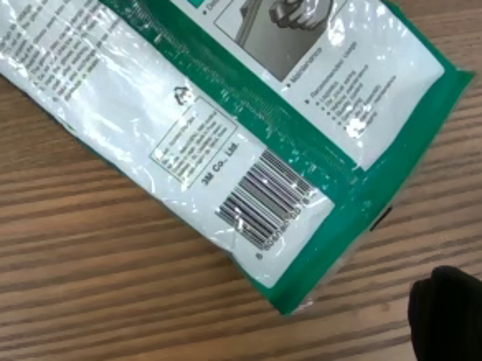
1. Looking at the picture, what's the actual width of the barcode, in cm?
The barcode is roughly 3.5 centimeters across.
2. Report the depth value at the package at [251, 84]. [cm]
From the look of it, the package at [251, 84] is 22.5 centimeters from the camera.
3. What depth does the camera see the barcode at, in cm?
The estimated depth of the barcode from the camera is 23.2 centimeters.
